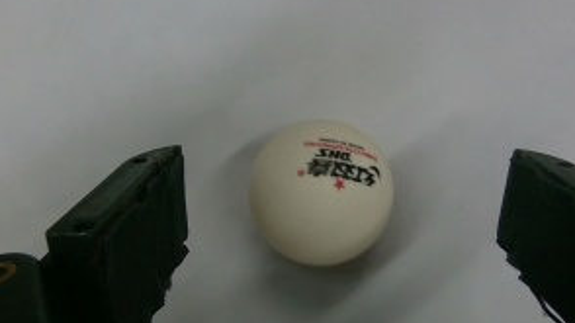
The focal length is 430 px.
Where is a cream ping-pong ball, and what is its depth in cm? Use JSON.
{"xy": [321, 183], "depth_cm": 9.8}
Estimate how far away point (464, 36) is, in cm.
14.6
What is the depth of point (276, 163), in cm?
10.3
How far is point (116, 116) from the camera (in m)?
0.144
